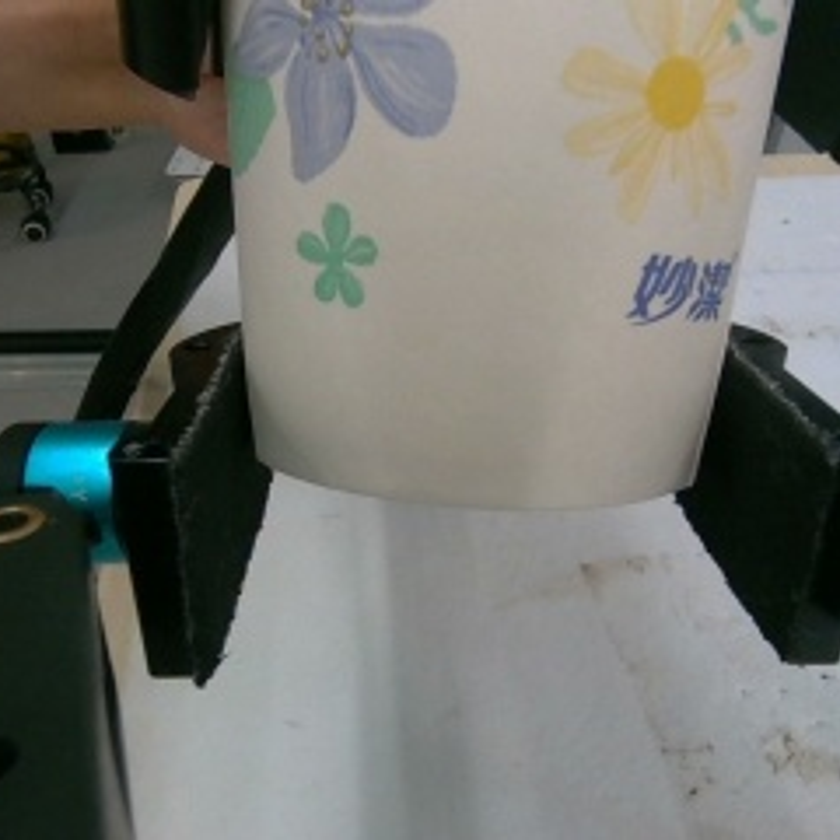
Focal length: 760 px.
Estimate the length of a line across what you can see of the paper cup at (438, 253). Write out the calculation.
Real size ≈ 5.3 cm
Opposite edges: (239, 253), (736, 253)
Size in pixels = 736 − 239 = 497 px
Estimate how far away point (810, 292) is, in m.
0.39
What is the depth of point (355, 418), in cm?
7.8
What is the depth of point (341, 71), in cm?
6.6
